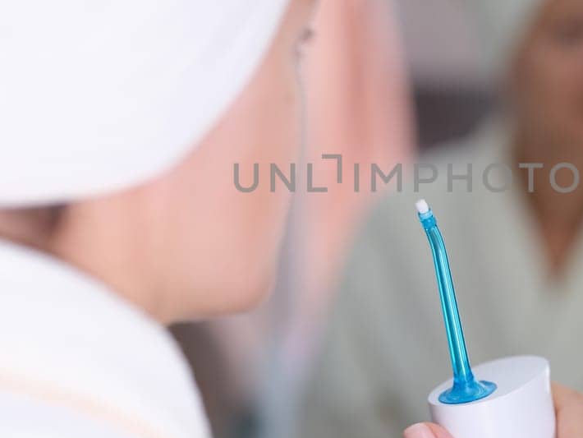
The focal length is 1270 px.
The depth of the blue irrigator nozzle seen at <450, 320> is 50.0 centimetres.
